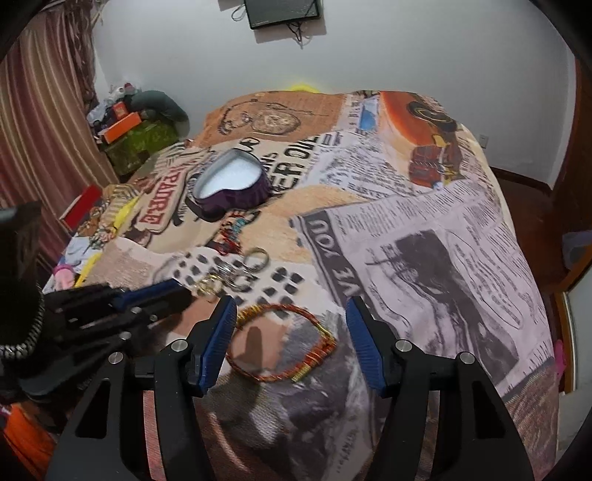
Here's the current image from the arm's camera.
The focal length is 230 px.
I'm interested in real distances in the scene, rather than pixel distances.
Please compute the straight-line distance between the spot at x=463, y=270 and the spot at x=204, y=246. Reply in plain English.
It's about 256 millimetres.
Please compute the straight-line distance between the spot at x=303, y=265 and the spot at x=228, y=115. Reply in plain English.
It's about 577 millimetres.
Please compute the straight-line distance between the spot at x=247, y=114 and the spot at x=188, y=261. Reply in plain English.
It's about 528 millimetres.
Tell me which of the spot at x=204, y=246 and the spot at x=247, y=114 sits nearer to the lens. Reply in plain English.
Closer: the spot at x=204, y=246
